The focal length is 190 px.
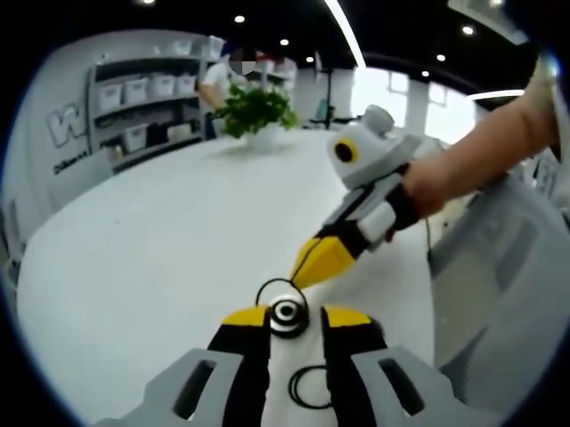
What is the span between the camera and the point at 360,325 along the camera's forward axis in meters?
0.08

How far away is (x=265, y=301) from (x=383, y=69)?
18.046 ft

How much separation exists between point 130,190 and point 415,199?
0.71m

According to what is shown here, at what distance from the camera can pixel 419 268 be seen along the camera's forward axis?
0.745ft

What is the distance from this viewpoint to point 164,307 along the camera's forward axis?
0.16 m

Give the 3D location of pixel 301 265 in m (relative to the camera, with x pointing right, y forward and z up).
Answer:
(0.008, 0.150, -0.037)

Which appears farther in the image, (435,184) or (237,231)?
(237,231)

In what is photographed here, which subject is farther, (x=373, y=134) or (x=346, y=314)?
(x=373, y=134)

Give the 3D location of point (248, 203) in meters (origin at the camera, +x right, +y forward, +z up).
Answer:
(-0.087, 0.375, 0.032)

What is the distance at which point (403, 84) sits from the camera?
3262 mm

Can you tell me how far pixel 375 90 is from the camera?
3639 mm

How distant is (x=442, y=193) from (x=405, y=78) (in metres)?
5.35

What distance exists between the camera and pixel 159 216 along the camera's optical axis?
32.1 centimetres

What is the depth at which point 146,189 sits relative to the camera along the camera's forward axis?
1.470ft

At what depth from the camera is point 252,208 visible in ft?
1.17

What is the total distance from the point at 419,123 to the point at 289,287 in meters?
5.27

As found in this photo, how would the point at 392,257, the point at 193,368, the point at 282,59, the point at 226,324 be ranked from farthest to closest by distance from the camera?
the point at 282,59 > the point at 392,257 > the point at 226,324 > the point at 193,368

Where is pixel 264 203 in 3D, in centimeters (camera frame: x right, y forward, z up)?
(-5.5, 37.4, 3.2)

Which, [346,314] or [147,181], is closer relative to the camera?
[346,314]

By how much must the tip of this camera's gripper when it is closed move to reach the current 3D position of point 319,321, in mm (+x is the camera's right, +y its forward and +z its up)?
(24, 54, -44)

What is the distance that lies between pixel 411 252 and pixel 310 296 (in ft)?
0.61

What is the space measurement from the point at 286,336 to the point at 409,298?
0.15 meters

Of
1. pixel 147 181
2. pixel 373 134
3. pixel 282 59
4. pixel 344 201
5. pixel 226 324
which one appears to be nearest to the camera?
pixel 226 324

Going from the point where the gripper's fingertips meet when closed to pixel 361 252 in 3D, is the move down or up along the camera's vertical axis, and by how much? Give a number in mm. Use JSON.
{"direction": "up", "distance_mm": 33}

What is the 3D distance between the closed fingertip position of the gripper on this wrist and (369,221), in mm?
80

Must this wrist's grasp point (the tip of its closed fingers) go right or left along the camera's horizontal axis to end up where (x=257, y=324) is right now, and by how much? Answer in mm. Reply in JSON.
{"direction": "left", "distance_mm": 20}

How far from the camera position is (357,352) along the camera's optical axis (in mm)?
60
